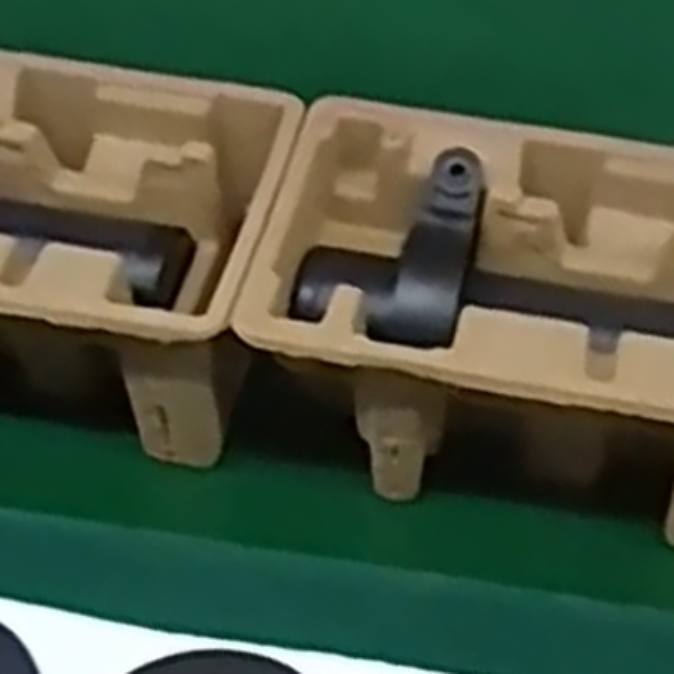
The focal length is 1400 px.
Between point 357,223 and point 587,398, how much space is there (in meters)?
0.17

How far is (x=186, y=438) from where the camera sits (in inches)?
24.20

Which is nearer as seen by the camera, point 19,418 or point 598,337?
point 598,337

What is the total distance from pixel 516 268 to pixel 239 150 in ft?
0.45

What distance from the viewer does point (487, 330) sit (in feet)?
1.75

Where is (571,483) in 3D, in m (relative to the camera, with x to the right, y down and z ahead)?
(0.103, 0.064, 0.614)

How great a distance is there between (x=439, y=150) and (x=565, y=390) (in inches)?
5.43

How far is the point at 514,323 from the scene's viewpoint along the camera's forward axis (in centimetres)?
53.4

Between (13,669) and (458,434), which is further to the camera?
(458,434)

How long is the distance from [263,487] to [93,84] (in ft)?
0.64

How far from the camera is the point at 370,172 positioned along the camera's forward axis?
630mm

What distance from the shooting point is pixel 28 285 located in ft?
1.81

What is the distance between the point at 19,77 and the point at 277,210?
0.480 feet

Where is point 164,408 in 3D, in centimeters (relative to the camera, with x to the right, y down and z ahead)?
(-7.3, 3.0, 60.1)

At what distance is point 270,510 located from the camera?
0.63m

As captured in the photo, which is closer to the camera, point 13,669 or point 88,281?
point 13,669

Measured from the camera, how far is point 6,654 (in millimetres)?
472

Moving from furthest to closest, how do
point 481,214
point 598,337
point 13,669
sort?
point 481,214, point 598,337, point 13,669

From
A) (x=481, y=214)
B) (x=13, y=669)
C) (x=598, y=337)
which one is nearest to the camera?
(x=13, y=669)

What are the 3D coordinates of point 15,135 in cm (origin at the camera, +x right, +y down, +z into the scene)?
(-14.0, -8.8, 61.3)

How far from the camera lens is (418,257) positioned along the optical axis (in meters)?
0.57

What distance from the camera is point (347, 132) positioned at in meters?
0.61
